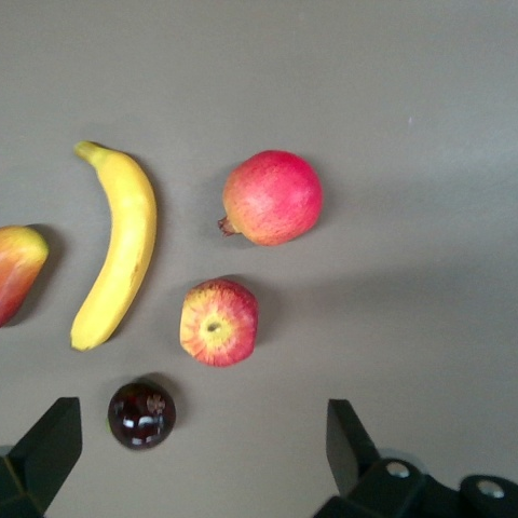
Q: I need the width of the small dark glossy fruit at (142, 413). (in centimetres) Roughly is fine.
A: 6 cm
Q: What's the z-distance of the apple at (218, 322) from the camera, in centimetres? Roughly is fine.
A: 33 cm
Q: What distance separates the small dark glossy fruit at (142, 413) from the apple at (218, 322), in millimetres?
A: 111 mm
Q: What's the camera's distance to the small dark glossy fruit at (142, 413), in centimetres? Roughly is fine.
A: 36 cm
